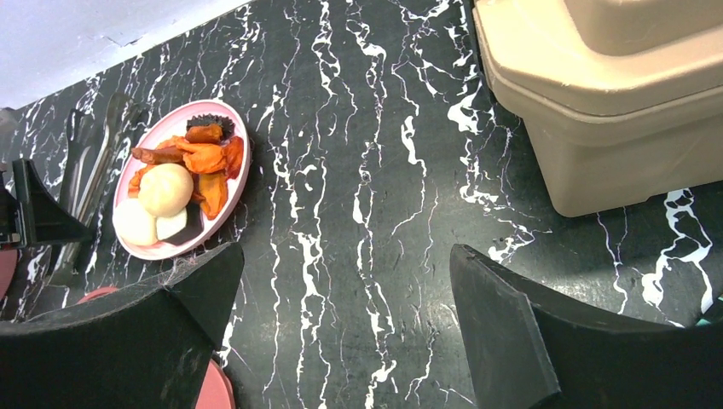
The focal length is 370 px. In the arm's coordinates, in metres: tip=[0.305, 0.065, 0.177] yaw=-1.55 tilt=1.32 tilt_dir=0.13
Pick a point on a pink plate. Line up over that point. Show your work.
Pink plate: pixel (169, 127)
Spot straight below the gripper: (436, 309)
Gap right in the picture ≈ -0.313 m
Gap up in the picture ≈ 0.245 m
Picture right, in the arm's axes = (cos(yaw), sin(yaw)) = (cos(-1.55), sin(-1.55)) = (0.021, -1.000)
Picture up, in the arm's axes = (-sin(yaw), cos(yaw)) = (1.000, 0.021)
Move = gap right · picture right + gap up · picture up = -0.313 · (0.021, -1.000) + 0.245 · (1.000, 0.021) = (0.238, 0.318) m
New position = tip + move = (0.305, 0.065) + (0.238, 0.318) = (0.543, 0.383) m
Length of the move = √(0.238² + 0.318²) = 0.397 m
Lined up before moving (within 0.02 m)? 0.397 ≥ 0.02, so no
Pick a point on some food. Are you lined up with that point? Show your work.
Food: pixel (166, 182)
Spot straight below the gripper: (436, 309)
Gap right in the picture ≈ -0.251 m
Gap up in the picture ≈ 0.135 m
Picture right, in the arm's axes = (cos(yaw), sin(yaw)) = (cos(-1.55), sin(-1.55)) = (0.021, -1.000)
Picture up, in the arm's axes = (-sin(yaw), cos(yaw)) = (1.000, 0.021)
Move = gap right · picture right + gap up · picture up = -0.251 · (0.021, -1.000) + 0.135 · (1.000, 0.021) = (0.130, 0.254) m
New position = tip + move = (0.305, 0.065) + (0.130, 0.254) = (0.435, 0.319) m
Length of the move = √(0.130² + 0.254²) = 0.285 m
Lined up (within 0.02 m)? 0.285 ≥ 0.02, so no
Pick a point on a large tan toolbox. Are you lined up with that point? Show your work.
Large tan toolbox: pixel (609, 83)
Spot straight below the gripper: (436, 309)
Gap right in the picture ≈ 0.099 m
Gap up in the picture ≈ 0.031 m
Picture right, in the arm's axes = (cos(yaw), sin(yaw)) = (cos(-1.55), sin(-1.55)) = (0.021, -1.000)
Picture up, in the arm's axes = (-sin(yaw), cos(yaw)) = (1.000, 0.021)
Move = gap right · picture right + gap up · picture up = 0.099 · (0.021, -1.000) + 0.031 · (1.000, 0.021) = (0.033, -0.098) m
New position = tip + move = (0.305, 0.065) + (0.033, -0.098) = (0.338, -0.033) m
Length of the move = √(0.033² + (-0.098)²) = 0.103 m
Lined up (within 0.02 m)? 0.103 ≥ 0.02, so no
